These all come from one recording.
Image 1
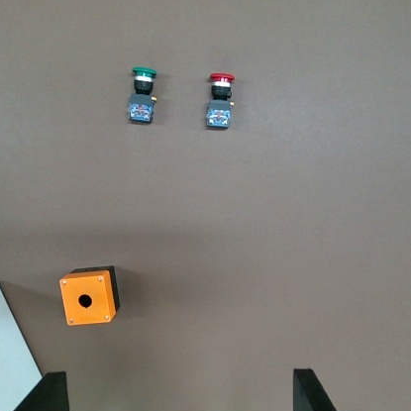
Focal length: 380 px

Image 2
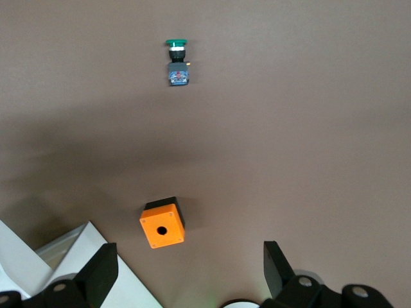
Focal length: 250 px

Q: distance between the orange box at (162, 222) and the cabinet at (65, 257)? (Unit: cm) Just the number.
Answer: 18.7
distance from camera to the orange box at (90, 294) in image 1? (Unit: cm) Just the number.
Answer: 60.3
